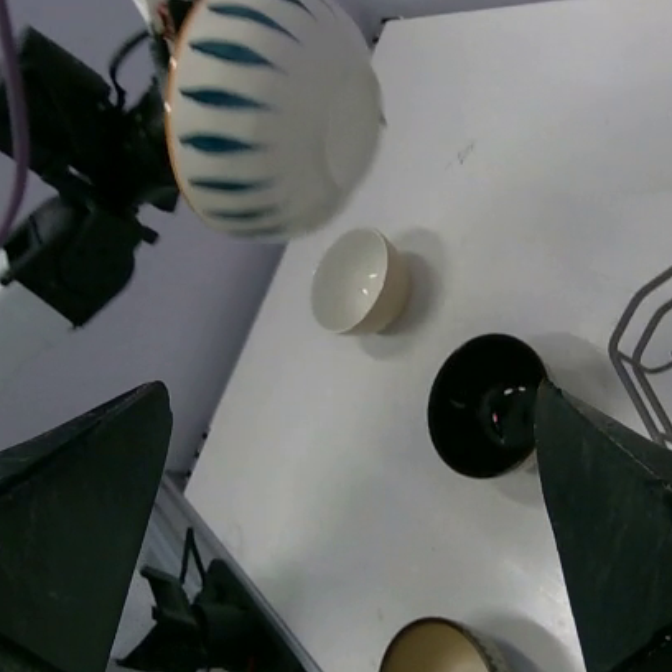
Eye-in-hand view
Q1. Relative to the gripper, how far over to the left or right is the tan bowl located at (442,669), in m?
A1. right: 0.059

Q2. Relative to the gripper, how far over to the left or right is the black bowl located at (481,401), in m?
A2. right: 0.096

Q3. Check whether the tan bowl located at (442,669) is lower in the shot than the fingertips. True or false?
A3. true

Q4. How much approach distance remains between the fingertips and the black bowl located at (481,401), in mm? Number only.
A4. 216

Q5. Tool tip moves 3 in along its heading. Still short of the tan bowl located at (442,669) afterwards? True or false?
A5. false

